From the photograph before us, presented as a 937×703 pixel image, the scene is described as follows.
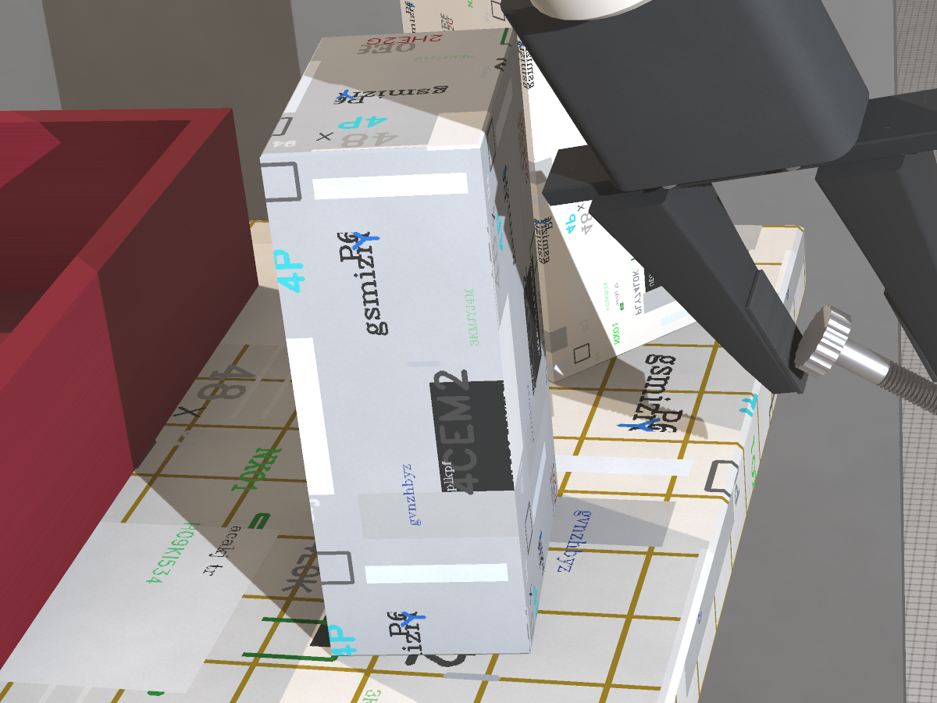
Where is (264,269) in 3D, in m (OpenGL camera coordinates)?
(-0.082, 0.033, -0.940)

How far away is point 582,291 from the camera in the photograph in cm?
82.0

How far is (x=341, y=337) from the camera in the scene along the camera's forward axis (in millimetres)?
636

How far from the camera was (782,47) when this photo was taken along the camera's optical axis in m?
0.531

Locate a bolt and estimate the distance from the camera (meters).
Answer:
(858, 359), 0.626 meters

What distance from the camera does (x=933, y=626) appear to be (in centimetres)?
203.7

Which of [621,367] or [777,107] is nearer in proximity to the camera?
[777,107]

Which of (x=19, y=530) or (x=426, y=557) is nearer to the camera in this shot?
(x=426, y=557)

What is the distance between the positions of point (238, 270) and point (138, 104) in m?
0.458

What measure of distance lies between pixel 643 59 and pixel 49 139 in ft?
1.344

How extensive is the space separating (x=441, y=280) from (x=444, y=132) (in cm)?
4.0

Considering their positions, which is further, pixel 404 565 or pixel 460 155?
pixel 404 565

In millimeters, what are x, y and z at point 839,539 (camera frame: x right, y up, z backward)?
(215, -109, -1357)

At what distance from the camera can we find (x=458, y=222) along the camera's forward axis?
0.616 m

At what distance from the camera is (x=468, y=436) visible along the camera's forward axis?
64.5 centimetres

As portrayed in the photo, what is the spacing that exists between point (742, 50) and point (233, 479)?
1.019 ft

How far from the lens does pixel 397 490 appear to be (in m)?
0.656

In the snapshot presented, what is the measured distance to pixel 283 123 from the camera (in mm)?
633
